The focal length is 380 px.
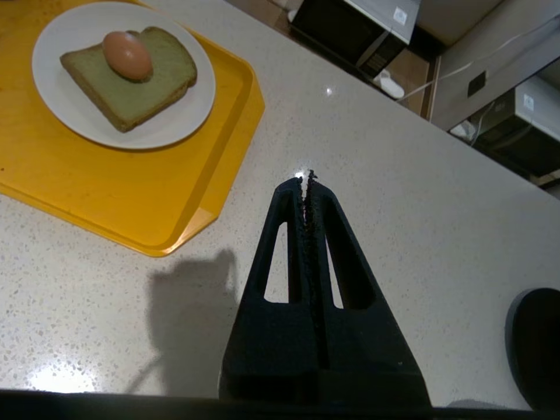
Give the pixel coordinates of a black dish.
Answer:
(538,350)

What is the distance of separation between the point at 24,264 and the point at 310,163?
1.144 ft

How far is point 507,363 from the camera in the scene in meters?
0.54

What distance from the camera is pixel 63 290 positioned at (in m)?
0.35

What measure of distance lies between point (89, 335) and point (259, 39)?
0.45m

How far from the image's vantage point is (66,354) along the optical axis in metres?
0.34

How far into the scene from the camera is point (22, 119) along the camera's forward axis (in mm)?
389

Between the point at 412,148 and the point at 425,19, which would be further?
the point at 425,19

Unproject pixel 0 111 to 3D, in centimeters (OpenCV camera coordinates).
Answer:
(-29.5, -10.4, 38.3)

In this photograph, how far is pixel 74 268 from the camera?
36.4 cm

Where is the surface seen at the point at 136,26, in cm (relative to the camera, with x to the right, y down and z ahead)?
(-17.9, -22.8, 46.1)

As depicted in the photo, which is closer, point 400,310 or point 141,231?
point 141,231

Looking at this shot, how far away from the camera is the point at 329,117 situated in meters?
0.56

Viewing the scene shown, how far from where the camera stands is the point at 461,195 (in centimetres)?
61.6

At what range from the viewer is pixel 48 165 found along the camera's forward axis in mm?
384

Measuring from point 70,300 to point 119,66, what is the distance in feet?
0.83

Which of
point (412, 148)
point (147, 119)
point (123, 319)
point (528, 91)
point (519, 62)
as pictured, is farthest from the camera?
point (528, 91)

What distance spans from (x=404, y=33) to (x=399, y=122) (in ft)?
4.25
